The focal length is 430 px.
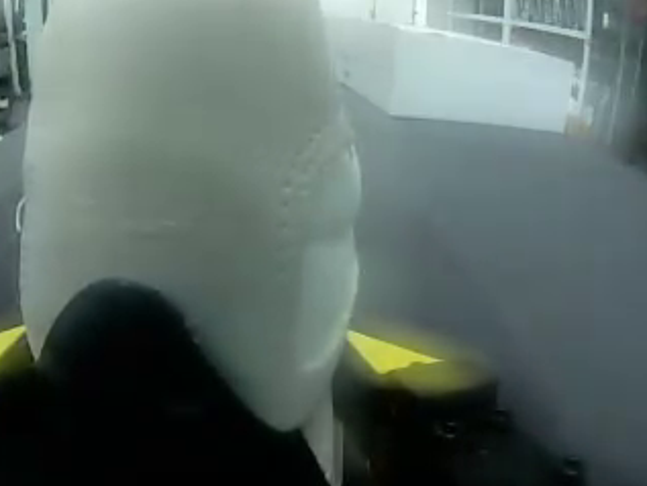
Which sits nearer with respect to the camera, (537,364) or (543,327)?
(537,364)

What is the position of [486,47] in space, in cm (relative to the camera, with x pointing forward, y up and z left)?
(45.6, 21.6, -21.1)

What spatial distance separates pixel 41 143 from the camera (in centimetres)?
5.8

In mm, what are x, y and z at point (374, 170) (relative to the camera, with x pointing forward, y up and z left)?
(315, 52, -39)

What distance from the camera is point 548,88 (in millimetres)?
504

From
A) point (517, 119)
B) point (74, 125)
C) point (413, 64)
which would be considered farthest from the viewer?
point (517, 119)

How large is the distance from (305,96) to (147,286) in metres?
0.039

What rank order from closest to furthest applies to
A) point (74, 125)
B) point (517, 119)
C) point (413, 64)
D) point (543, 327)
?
1. point (74, 125)
2. point (543, 327)
3. point (413, 64)
4. point (517, 119)

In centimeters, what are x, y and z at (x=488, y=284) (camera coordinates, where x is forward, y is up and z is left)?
(20.0, -2.2, -8.2)

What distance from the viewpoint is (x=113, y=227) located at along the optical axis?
0.196 feet

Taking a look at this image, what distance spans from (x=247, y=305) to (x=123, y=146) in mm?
32

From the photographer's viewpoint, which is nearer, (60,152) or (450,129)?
(60,152)

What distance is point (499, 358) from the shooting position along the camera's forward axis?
6.15 inches

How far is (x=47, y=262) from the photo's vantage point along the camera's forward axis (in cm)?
6.2

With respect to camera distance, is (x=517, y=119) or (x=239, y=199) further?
(x=517, y=119)

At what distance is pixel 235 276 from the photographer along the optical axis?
0.222 feet

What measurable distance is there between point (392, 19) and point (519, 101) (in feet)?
15.491

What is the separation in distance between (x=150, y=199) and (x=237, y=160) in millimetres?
15

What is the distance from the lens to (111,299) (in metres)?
0.062

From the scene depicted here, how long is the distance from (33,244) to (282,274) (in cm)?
4.4

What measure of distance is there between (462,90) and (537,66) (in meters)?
0.128

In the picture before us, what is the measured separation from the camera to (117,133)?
0.057m

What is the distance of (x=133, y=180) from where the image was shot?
0.059 metres
